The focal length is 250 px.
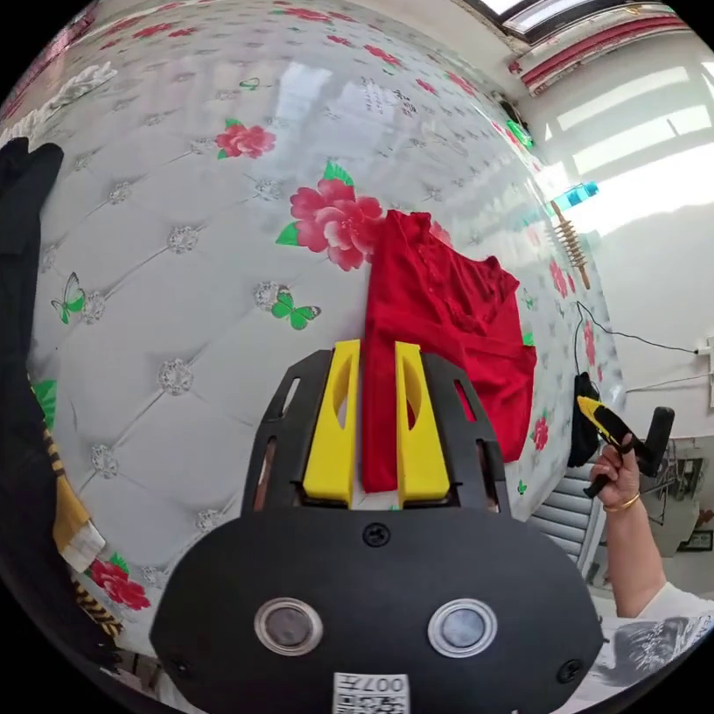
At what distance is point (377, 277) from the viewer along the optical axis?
278 mm

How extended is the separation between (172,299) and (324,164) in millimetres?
256

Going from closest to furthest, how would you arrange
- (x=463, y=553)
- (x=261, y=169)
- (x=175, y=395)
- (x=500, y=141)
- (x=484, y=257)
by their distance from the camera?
(x=463, y=553)
(x=175, y=395)
(x=261, y=169)
(x=484, y=257)
(x=500, y=141)

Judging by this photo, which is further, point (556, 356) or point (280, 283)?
point (556, 356)

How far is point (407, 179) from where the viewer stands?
33.4 cm

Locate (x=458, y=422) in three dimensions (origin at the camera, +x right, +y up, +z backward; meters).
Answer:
(0.034, -0.023, -0.078)

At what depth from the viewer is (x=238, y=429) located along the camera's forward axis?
0.682 feet

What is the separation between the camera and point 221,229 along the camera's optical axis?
214 mm

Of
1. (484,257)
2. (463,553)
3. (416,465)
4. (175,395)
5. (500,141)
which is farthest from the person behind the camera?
(500,141)

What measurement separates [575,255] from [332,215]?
98.0 cm

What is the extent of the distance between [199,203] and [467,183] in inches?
20.09

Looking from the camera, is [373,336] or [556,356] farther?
[556,356]

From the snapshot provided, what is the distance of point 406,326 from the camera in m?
0.282

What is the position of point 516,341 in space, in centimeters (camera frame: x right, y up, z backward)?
(29.4, 2.6, -39.1)

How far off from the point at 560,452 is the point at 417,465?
681 millimetres

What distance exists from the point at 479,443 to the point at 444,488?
2.2 centimetres

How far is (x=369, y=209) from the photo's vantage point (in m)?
0.294

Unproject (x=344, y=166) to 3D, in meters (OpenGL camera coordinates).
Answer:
(-0.025, 0.267, -0.284)

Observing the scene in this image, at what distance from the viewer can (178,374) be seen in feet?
0.622

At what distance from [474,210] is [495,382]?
0.348 m

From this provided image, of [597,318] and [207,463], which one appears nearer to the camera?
[207,463]

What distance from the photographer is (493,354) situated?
0.359 m

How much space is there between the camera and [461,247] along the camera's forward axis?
36.9 centimetres
